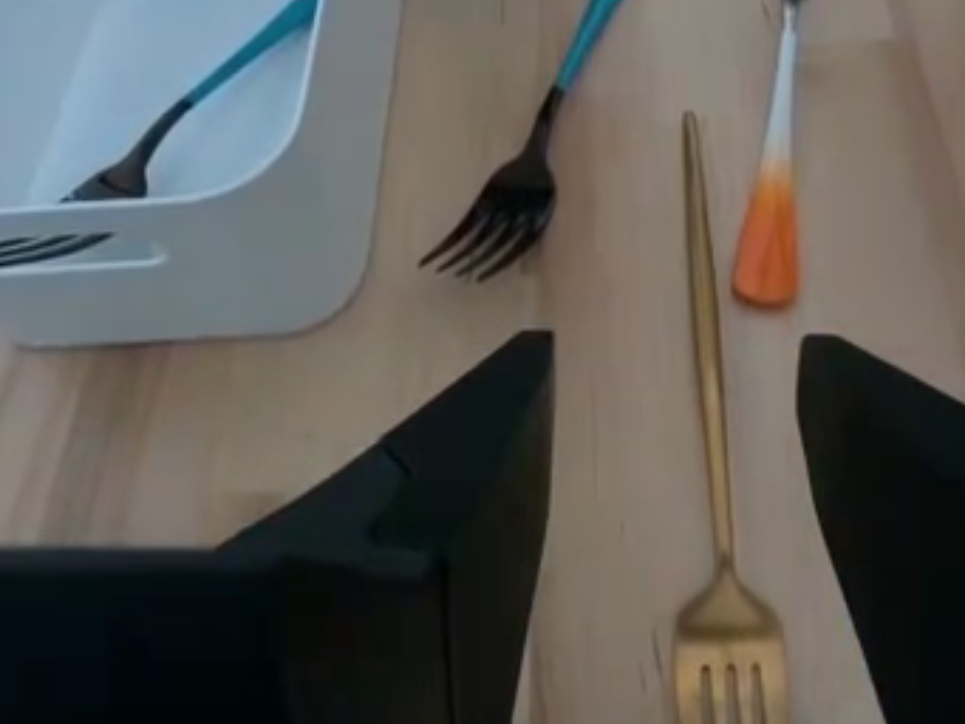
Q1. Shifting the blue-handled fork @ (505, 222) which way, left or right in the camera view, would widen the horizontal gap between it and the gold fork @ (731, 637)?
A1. left

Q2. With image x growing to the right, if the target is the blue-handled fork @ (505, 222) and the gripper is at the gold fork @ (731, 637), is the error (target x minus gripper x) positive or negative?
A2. negative

